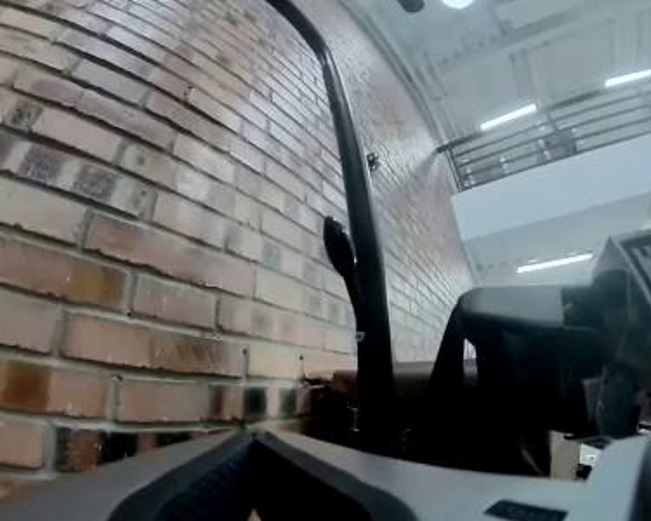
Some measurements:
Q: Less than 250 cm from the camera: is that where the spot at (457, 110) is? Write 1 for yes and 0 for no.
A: 0
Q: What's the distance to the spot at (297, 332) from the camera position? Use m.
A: 0.464 m
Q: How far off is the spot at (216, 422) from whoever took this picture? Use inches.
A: 11.2 in
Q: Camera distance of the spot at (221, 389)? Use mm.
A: 308 mm
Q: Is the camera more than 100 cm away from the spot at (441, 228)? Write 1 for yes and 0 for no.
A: 1
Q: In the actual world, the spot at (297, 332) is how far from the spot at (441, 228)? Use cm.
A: 196.1 cm
